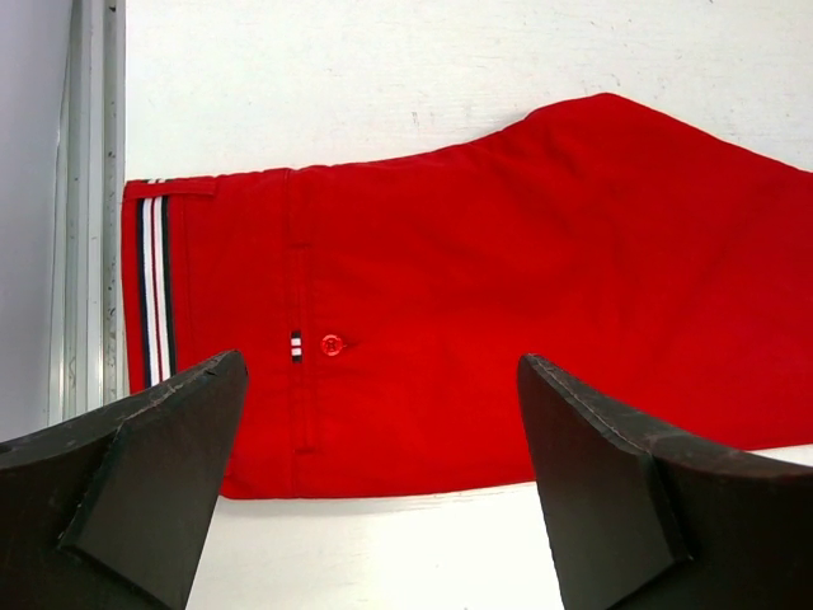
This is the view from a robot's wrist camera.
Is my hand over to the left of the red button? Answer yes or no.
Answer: no
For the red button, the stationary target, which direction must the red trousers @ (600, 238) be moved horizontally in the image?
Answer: left
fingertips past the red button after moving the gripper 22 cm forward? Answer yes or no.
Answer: yes
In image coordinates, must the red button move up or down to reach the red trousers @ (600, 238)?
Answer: up
